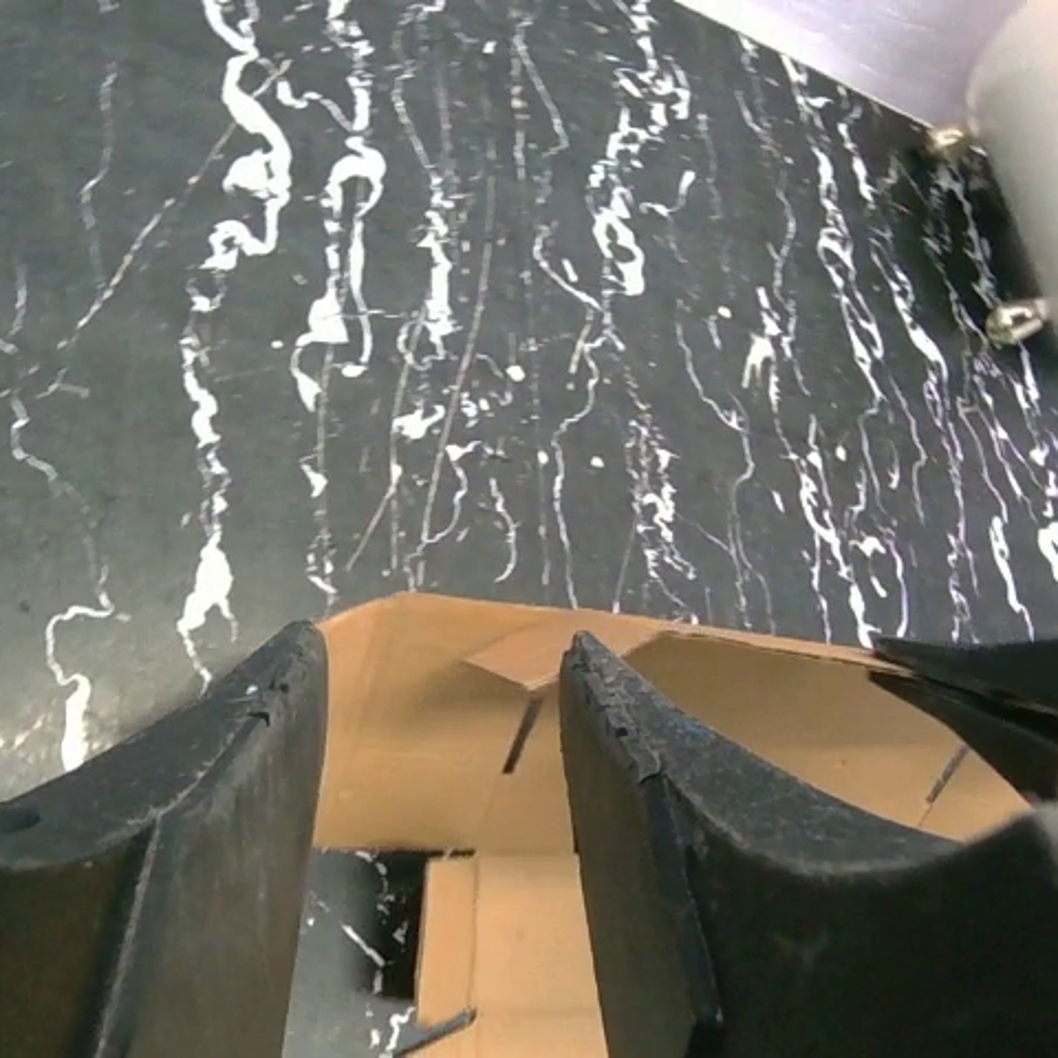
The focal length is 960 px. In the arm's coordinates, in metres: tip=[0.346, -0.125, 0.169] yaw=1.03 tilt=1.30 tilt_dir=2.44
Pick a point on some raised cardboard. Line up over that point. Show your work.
Raised cardboard: at (419, 717)
Where the gripper would land: (182, 772)
Error right in the picture ~ 0.055 m
Error up in the picture ~ 0.014 m
Picture right, in the arm's axes = (cos(yaw), sin(yaw)) = (cos(1.03), sin(1.03)) = (0.515, 0.857)
Picture up, in the arm's axes = (-sin(yaw), cos(yaw)) = (-0.857, 0.515)
Move = error right * picture right + error up * picture up = 0.055 * (0.515, 0.857) + 0.014 * (-0.857, 0.515) = (0.016, 0.054) m
Target = tip + move = (0.346, -0.125) + (0.016, 0.054) = (0.362, -0.071) m
Distance to move = sqrt(0.016**2 + 0.054**2) = 0.056 m
Already lined up (within 0.02 m)? 0.056 >= 0.02, so no
